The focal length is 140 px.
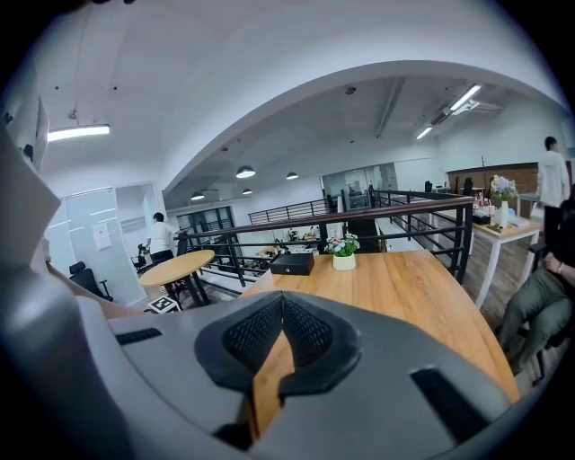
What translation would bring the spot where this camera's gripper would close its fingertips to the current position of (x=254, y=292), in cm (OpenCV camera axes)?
(-14.8, 29.5, 55.4)

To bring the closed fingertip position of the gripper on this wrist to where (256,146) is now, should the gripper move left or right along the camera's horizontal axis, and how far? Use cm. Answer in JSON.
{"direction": "left", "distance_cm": 105.0}

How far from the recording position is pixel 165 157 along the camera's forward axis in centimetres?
225.9

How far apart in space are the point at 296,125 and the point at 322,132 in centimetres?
126.5

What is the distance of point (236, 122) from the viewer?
3.979 feet

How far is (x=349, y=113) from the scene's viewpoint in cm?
326.1

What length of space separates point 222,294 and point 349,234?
208.6 centimetres

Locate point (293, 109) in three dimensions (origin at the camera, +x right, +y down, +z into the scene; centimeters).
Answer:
(24.1, -314.1, 296.8)

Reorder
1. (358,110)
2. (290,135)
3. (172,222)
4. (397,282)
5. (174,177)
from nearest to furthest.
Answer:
(397,282) → (174,177) → (358,110) → (290,135) → (172,222)

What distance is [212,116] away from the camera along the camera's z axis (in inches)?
53.47

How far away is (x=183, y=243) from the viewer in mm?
2080

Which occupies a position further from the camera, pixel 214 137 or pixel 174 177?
pixel 174 177

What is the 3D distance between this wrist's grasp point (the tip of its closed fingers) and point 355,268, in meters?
0.71

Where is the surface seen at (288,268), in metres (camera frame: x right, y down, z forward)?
(0.026, 0.242, 0.757)

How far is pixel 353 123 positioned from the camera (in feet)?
12.61

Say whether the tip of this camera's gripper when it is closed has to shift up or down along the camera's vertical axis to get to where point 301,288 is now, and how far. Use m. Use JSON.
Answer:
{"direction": "down", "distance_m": 0.251}

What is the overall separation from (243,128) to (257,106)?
36.3 cm

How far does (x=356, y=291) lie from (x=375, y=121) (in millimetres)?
5933

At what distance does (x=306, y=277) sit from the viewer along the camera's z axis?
2.329ft

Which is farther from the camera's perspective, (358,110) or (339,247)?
(358,110)

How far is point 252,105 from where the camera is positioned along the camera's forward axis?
107.5cm

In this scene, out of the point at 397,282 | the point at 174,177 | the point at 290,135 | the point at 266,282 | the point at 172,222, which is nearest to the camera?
the point at 397,282

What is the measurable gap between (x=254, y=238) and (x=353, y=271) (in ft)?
24.44

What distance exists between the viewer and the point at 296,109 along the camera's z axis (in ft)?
9.78

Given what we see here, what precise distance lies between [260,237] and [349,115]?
7025 millimetres

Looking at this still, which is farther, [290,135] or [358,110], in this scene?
[290,135]

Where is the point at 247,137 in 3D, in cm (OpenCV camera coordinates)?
(-119.9, -290.6, 387.7)
